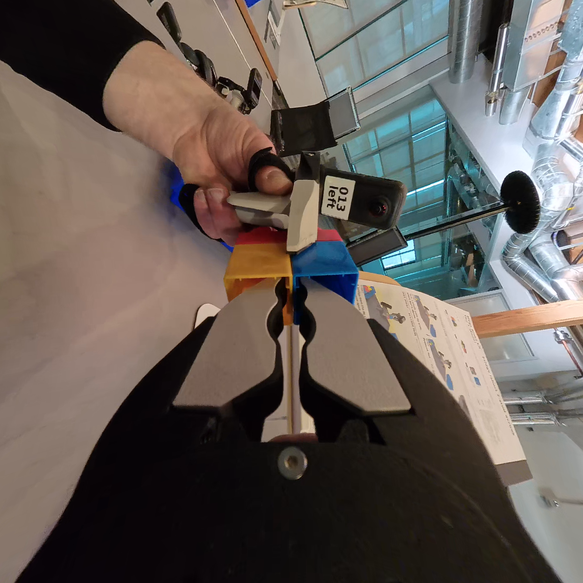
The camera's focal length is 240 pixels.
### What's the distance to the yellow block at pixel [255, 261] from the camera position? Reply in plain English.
Its depth is about 12.2 cm.

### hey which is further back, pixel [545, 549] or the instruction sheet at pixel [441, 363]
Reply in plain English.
Probably pixel [545, 549].

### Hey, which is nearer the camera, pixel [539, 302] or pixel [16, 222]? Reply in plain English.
The closer one is pixel [16, 222].

